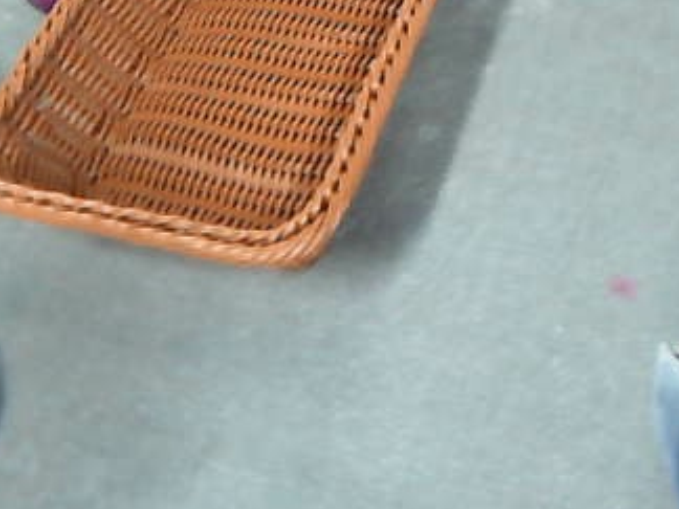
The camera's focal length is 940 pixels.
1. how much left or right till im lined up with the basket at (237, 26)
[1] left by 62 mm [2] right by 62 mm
[1]
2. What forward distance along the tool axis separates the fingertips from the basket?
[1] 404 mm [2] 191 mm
[1]
